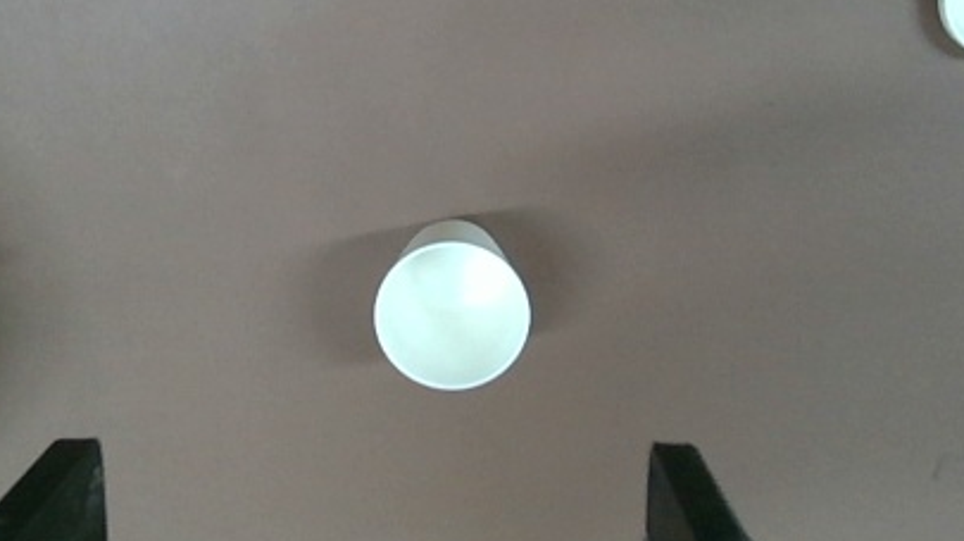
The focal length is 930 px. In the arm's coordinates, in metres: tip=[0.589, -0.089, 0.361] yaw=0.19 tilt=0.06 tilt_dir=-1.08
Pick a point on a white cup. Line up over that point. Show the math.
White cup: pixel (451, 311)
Where the gripper would land: (404, 160)
Offset right in the picture: about 0.022 m
Offset up in the picture: about -0.064 m
Picture right, in the arm's axes = (cos(yaw), sin(yaw)) = (cos(0.19), sin(0.19)) = (0.982, 0.189)
Picture up, in the arm's axes = (-sin(yaw), cos(yaw)) = (-0.189, 0.982)
Move = offset right * picture right + offset up * picture up = 0.022 * (0.982, 0.189) + (-0.064) * (-0.189, 0.982) = (0.034, -0.059) m
Target = tip + move = (0.589, -0.089) + (0.034, -0.059) = (0.623, -0.148) m
Distance to move = sqrt(0.034^2 + (-0.059)^2) = 0.068 m
Lined up before moving (within 0.02 m)? 0.068 >= 0.02, so no
